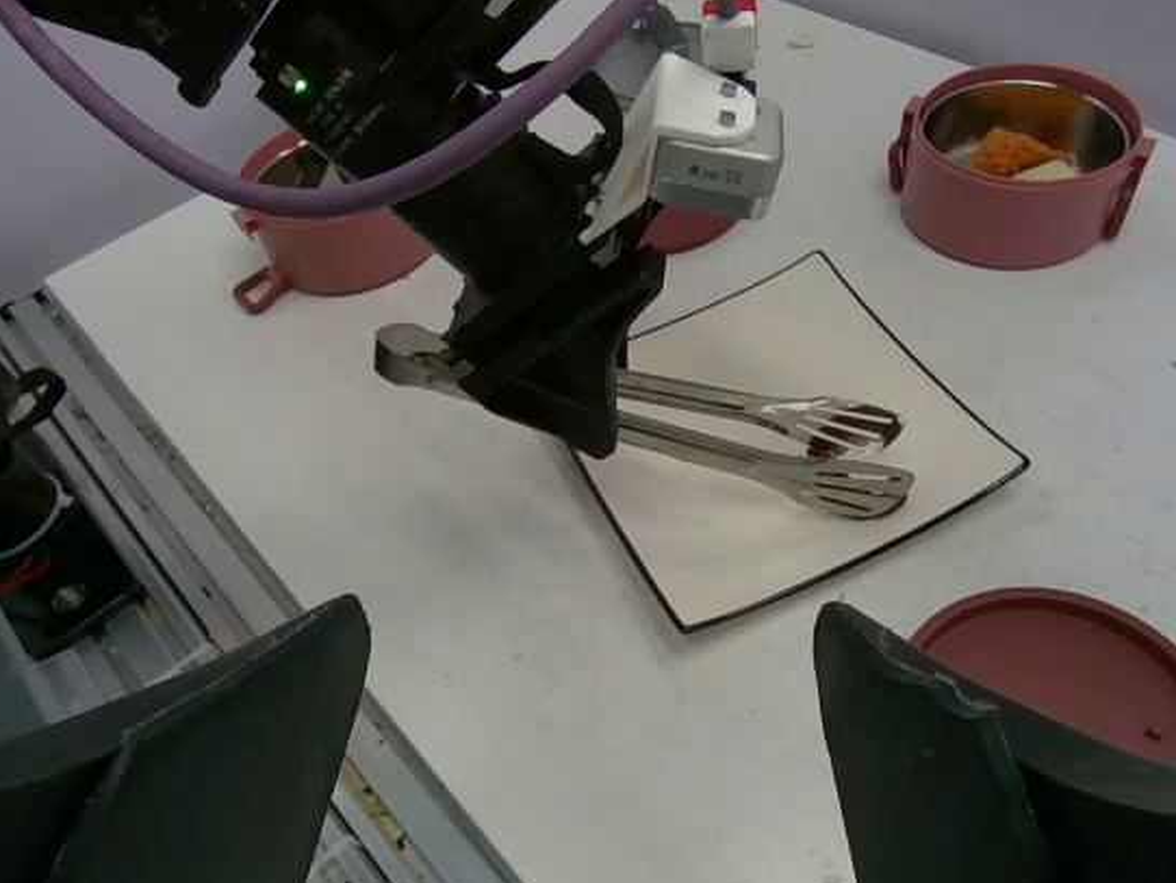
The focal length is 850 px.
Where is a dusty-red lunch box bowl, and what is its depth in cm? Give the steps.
Location: (996, 222)
Endpoints: (890, 167), (1144, 167)
Apparent size = 1144 - 890 = 254 px
Physical size ≈ 16.3 cm
Distance = focal length · physical size / apparent size = 850 · 16.3 / 254 = 54.5 cm
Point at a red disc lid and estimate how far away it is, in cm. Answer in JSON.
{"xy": [1064, 654], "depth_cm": 41.4}
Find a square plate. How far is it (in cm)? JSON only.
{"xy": [721, 545], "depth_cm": 46.8}
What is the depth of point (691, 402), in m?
0.451
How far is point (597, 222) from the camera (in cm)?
30.5
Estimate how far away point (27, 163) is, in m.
0.697
